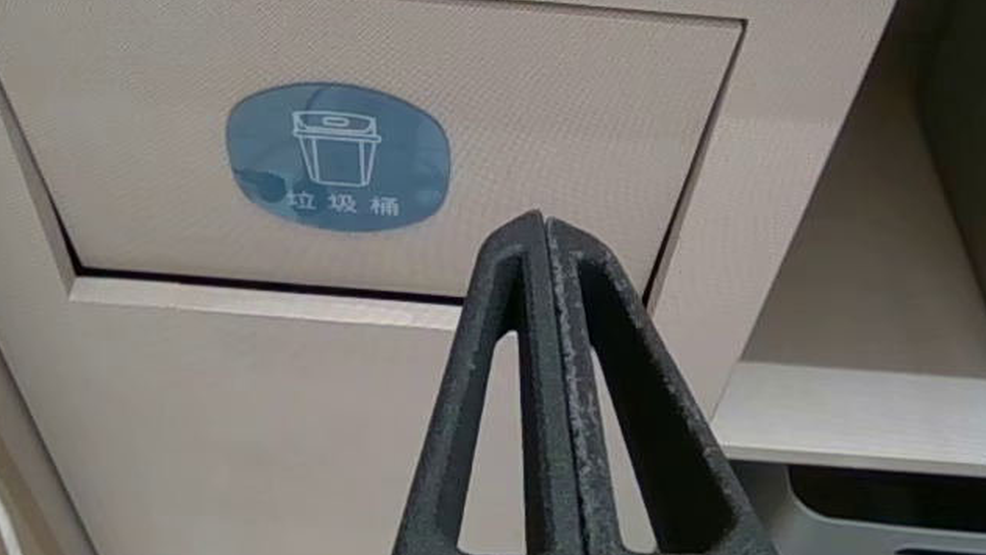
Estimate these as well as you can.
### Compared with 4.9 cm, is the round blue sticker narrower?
No.

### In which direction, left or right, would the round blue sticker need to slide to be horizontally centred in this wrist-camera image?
Right.

